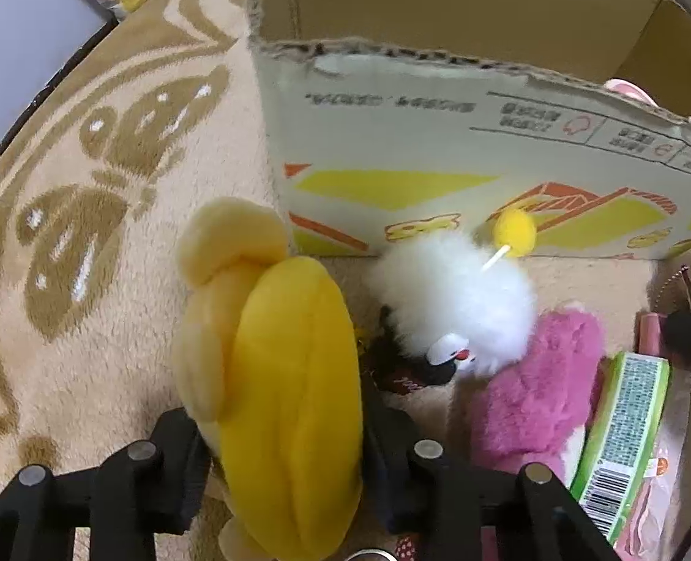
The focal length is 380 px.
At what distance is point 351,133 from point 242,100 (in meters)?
0.145

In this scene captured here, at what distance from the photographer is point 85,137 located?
19.8 centimetres

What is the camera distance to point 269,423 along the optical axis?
7.0 cm

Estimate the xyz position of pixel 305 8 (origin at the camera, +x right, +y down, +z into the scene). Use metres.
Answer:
(-0.016, -0.152, 0.172)

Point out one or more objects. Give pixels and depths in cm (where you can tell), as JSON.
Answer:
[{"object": "pink plush", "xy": [535, 385], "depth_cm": 10.7}, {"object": "white fluffy plush", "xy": [454, 304], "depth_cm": 10.9}, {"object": "green packet", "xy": [620, 434]}, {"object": "yellow plush dog", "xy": [290, 396], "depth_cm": 7.2}, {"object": "open cardboard box", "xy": [412, 158], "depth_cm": 9.3}]

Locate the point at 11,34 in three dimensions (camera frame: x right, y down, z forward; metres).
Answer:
(-0.804, -0.645, 0.509)

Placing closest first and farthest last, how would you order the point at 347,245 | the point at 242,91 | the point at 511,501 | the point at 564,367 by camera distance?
the point at 511,501
the point at 564,367
the point at 347,245
the point at 242,91

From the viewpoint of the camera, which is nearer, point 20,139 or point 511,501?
point 511,501

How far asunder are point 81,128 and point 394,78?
0.245m

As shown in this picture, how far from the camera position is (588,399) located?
0.358 ft

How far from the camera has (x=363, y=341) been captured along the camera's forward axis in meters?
0.150

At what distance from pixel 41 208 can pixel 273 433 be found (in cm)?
22.0

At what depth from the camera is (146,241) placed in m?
0.161

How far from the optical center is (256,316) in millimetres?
74

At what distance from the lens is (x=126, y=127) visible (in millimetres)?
202

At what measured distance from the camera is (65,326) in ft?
0.474

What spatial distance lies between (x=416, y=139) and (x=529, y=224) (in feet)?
0.187

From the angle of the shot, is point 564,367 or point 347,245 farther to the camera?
point 347,245
